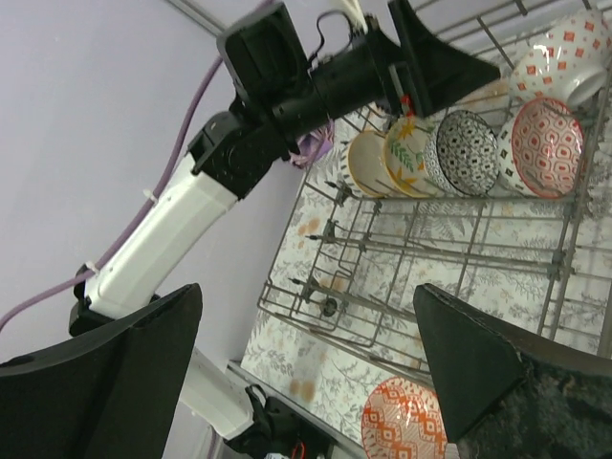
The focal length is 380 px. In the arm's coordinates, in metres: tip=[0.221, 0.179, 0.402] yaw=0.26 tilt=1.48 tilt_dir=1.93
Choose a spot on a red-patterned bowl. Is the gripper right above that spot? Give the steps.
Red-patterned bowl: pixel (540, 141)
Spot straight below the gripper: (607, 392)
Offset right in the image ≈ 0.048 m (measured parallel to the ground, though from here the point appears left of the landing spot)
Offset up in the image ≈ 0.269 m
Image right, in the arm's axes = (cos(yaw), sin(yaw)) = (cos(0.26), sin(0.26)) = (0.966, 0.257)
Image up, in the arm's axes = (-sin(yaw), cos(yaw)) = (-0.257, 0.966)
Move = offset right × image right + offset up × image up = 0.048 × (0.966, 0.257) + 0.269 × (-0.257, 0.966) = (-0.023, 0.272) m
New position = tip + move = (0.221, 0.179) + (-0.023, 0.272) = (0.198, 0.451) m
Distance to move = √((-0.023)² + 0.272²) = 0.273 m
Lined up (within 0.02 m)? 0.273 ≥ 0.02, so no
